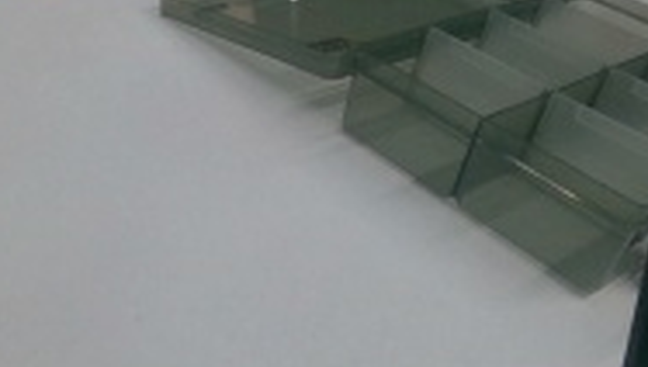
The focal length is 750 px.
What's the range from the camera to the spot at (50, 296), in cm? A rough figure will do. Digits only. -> 23
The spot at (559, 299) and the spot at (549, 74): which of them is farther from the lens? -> spot at (549, 74)
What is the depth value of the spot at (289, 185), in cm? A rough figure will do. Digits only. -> 31
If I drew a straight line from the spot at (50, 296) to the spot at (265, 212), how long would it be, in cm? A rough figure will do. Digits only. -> 9
